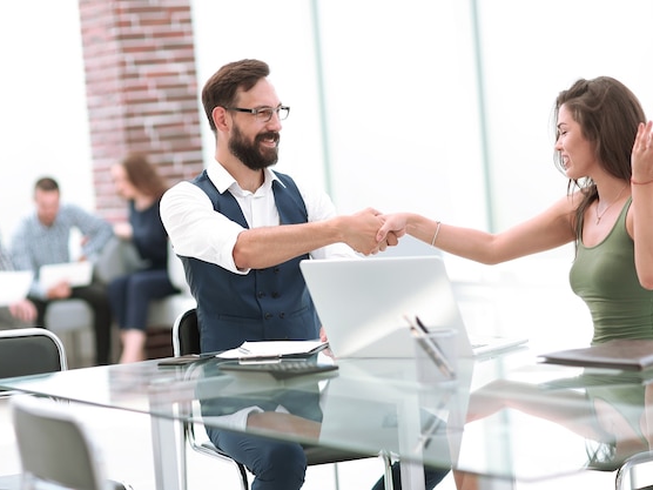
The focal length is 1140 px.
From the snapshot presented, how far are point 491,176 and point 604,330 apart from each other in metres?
3.36

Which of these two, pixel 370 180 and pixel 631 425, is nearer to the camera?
pixel 631 425

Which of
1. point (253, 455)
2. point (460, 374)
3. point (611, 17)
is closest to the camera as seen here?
point (460, 374)

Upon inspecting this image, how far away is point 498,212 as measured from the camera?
610 cm

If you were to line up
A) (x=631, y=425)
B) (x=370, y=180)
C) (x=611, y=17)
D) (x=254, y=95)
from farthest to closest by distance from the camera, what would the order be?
(x=370, y=180) > (x=611, y=17) > (x=254, y=95) > (x=631, y=425)

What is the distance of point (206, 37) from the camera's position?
301 inches

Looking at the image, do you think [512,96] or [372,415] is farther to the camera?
[512,96]

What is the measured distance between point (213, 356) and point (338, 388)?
0.66 m

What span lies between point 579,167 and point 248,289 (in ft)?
3.14

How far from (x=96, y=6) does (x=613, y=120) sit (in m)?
5.41

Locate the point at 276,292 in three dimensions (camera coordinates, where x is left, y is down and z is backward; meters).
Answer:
(0.14, 0.13, -3.19)

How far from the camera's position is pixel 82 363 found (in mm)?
7397

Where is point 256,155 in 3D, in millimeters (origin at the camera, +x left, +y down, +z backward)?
(201, -256, -3269)

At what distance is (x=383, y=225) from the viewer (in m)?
3.08

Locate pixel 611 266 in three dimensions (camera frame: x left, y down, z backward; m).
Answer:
(-0.70, 0.05, -2.79)

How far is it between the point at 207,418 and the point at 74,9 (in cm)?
617

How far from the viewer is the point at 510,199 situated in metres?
6.01

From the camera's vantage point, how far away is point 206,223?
310 centimetres

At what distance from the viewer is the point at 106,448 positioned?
5.39 meters

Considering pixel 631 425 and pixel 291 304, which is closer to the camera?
pixel 631 425

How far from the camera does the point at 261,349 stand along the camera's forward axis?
2610 mm

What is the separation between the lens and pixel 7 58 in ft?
24.8

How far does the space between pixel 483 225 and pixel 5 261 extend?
304 cm
